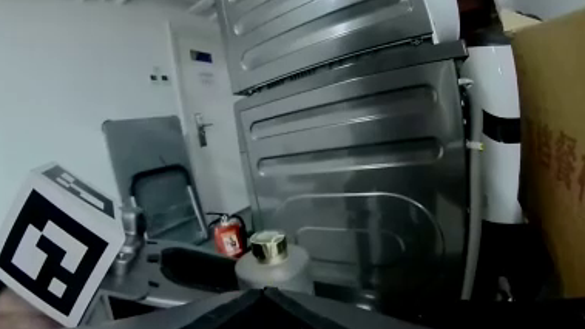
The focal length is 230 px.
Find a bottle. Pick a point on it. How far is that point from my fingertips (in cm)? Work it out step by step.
Where the fingertips would meet: pixel (245, 286), depth ≈ 10.7 cm
Bottle: pixel (280, 266), depth ≈ 18.3 cm
Forward = object depth - fingertip depth = 18.3 - 10.7 = 7.6 cm
Right of the fingertips ≈ 2.4 cm
Down from the fingertips ≈ 2.0 cm
Distance = √(forward² + right² + down²) = √(7.6² + 2.4² + 2.0²) = 8.2 cm
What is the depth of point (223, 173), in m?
2.424
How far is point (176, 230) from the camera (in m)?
1.738
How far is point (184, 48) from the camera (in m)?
2.098
